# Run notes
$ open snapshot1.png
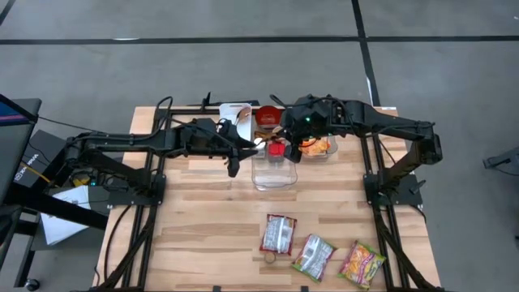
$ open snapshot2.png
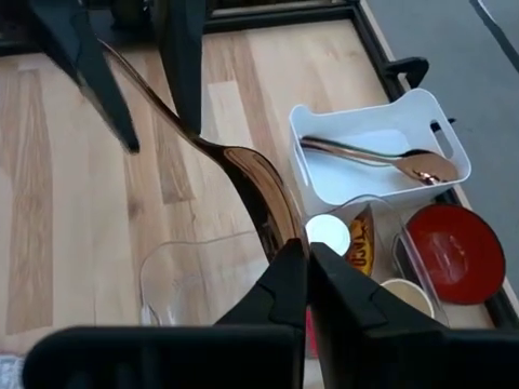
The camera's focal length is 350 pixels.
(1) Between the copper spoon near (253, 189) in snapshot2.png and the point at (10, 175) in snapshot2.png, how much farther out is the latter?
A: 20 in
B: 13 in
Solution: B: 13 in
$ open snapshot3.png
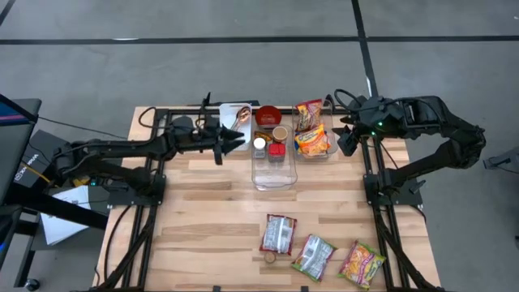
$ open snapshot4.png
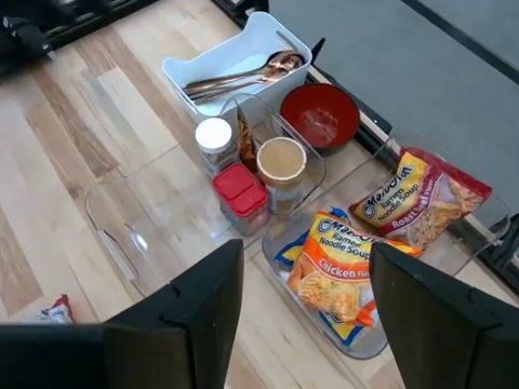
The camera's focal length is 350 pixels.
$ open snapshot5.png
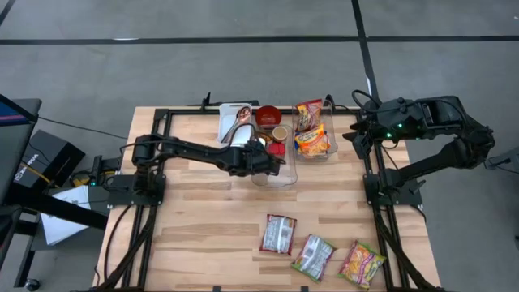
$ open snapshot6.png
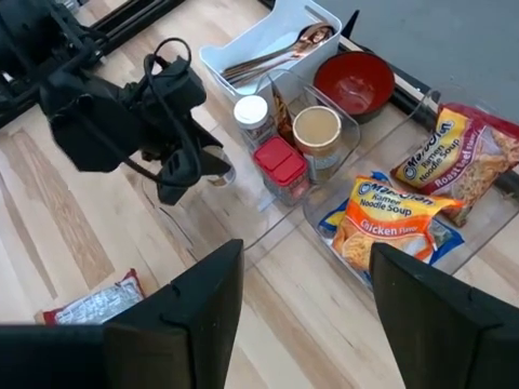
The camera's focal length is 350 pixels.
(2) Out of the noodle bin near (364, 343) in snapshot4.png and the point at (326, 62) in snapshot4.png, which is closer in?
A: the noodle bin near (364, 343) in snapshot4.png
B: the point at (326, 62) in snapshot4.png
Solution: A: the noodle bin near (364, 343) in snapshot4.png
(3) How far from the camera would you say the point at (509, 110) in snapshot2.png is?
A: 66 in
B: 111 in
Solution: A: 66 in
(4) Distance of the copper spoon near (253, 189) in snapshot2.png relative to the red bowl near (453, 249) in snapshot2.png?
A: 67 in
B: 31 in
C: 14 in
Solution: C: 14 in
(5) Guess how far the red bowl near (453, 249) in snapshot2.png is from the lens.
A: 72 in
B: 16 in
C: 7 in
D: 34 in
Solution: B: 16 in
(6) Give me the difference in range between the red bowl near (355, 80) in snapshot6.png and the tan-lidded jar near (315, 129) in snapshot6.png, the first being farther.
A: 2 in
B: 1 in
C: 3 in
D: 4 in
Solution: D: 4 in
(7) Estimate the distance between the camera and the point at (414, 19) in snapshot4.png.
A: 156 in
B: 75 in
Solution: B: 75 in
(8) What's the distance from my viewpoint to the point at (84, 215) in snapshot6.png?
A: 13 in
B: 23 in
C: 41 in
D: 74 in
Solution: B: 23 in
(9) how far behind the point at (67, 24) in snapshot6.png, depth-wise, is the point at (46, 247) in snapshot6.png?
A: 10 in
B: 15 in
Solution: A: 10 in
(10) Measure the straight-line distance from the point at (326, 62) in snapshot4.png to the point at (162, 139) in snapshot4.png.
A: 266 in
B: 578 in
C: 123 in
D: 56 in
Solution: D: 56 in
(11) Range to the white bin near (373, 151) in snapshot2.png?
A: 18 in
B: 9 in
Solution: A: 18 in
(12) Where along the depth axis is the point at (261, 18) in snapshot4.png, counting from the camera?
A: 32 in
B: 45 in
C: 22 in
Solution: C: 22 in
